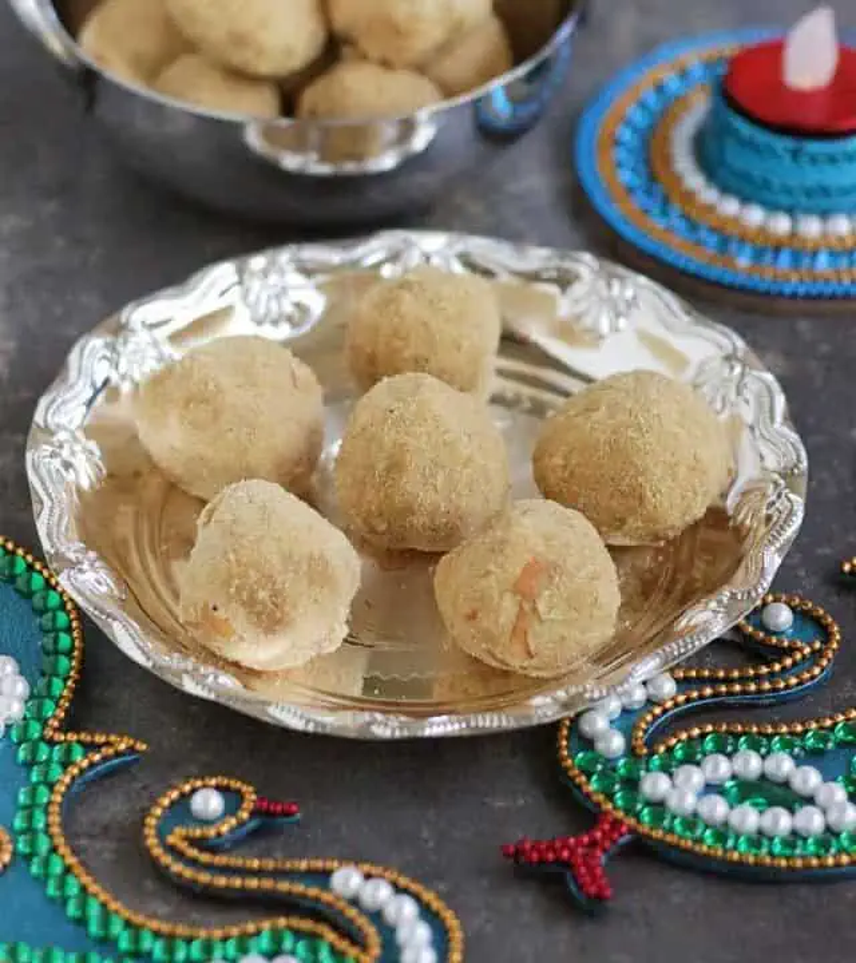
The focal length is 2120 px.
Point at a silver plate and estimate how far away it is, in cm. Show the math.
Pixel: (401, 633)
Endpoints: (32, 488), (803, 472)
Size in pixels = √((803 - 32)² + (488 - 472)²) = 771 px
True size ≈ 18.7 cm
Depth = focal length · true size / size in pixels = 2120 · 18.7 / 771 = 51.4 cm
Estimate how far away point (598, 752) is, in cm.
47.0
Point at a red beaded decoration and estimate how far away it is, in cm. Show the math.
Pixel: (575, 856)
Endpoints: (504, 856), (629, 833)
Size in pixels = √((629 - 504)² + (856 - 833)²) = 127 px
True size ≈ 2.7 cm
Depth = focal length · true size / size in pixels = 2120 · 2.7 / 127 = 45.1 cm
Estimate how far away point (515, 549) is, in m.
0.47
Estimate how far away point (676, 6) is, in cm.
71.6
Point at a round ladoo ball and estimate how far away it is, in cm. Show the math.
Pixel: (634, 456)
Endpoints: (535, 454), (730, 460)
Size in pixels = √((730 - 535)² + (460 - 454)²) = 195 px
True size ≈ 4.6 cm
Depth = focal length · true size / size in pixels = 2120 · 4.6 / 195 = 50.0 cm
